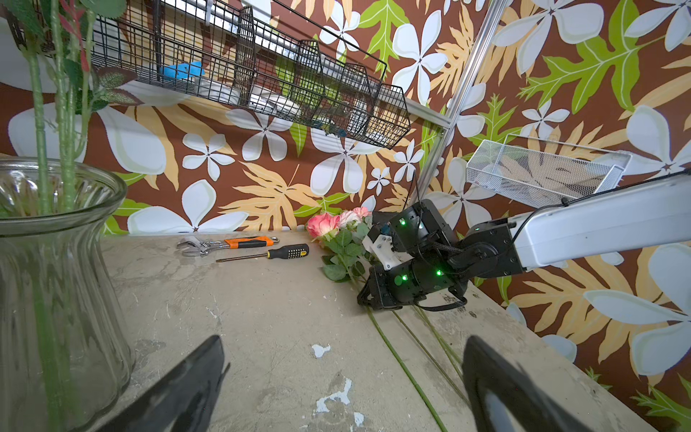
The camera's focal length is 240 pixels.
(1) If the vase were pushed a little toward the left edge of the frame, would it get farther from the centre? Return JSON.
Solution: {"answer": "yes"}
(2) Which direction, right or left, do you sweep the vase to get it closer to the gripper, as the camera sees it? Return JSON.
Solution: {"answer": "right"}
